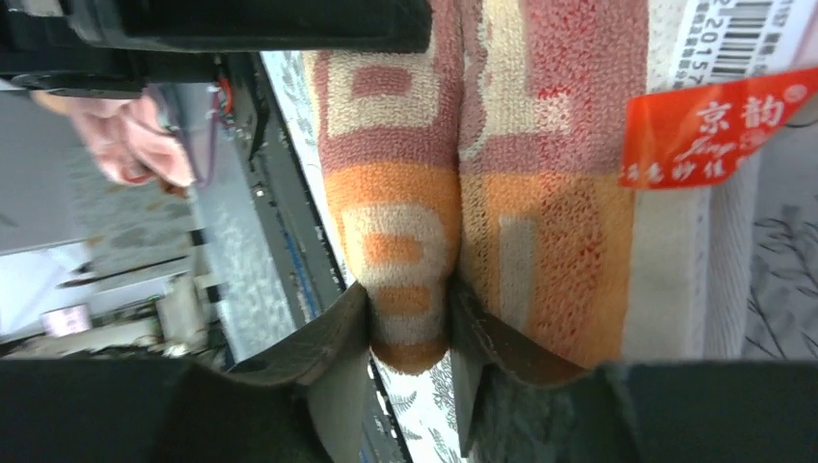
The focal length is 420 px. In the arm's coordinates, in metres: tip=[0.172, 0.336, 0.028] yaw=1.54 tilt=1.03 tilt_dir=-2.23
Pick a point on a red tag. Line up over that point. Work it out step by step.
Red tag: at (696, 127)
Spot straight below the gripper: (417, 282)
Error right in the picture ≈ 0.077 m
Error up in the picture ≈ 0.060 m
Picture right, in the arm's axes = (cos(yaw), sin(yaw)) = (cos(1.54), sin(1.54)) = (0.031, 1.000)
Picture up, in the arm's axes = (-sin(yaw), cos(yaw)) = (-1.000, 0.031)
Move = error right × picture right + error up × picture up = 0.077 × (0.031, 1.000) + 0.060 × (-1.000, 0.031) = (-0.058, 0.079) m
Goal = tip + move = (0.172, 0.336) + (-0.058, 0.079) = (0.114, 0.415) m
Length of the move = √((-0.058)² + 0.079²) = 0.098 m
Lined up before the move (within 0.02 m)? 0.098 ≥ 0.02, so no
